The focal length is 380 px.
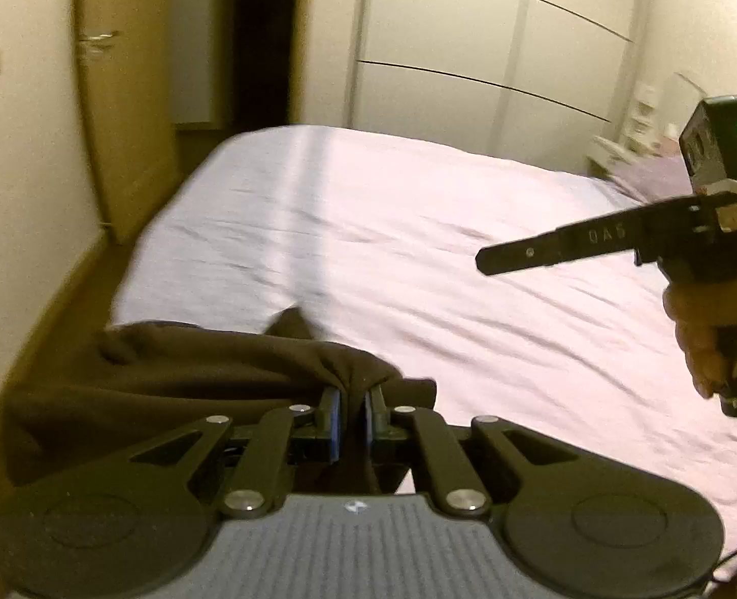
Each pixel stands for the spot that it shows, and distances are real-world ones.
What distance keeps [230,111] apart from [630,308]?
3.166 meters

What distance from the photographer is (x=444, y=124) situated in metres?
2.117

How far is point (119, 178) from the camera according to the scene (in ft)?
5.539

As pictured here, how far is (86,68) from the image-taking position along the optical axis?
3.821ft

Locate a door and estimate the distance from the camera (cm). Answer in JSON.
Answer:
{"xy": [104, 102], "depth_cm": 139.5}

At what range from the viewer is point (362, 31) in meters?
1.761

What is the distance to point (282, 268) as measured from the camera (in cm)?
69.7

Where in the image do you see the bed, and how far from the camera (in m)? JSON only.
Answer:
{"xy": [413, 228], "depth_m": 0.849}

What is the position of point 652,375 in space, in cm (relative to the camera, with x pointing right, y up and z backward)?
(58.2, -15.0, -60.4)

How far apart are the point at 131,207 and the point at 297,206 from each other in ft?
5.270

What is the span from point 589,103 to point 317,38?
5.716 feet

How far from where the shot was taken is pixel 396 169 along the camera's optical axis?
1.064m

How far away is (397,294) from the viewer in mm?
690

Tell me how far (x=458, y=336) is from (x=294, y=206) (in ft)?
1.563

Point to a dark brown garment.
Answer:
(159, 375)

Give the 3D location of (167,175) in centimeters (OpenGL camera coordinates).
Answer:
(-132.3, 82.9, -216.4)

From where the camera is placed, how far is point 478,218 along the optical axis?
93.0 centimetres

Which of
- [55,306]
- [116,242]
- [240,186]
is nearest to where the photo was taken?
[240,186]

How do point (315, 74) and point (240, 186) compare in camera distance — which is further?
point (315, 74)

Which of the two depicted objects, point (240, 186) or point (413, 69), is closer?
point (240, 186)
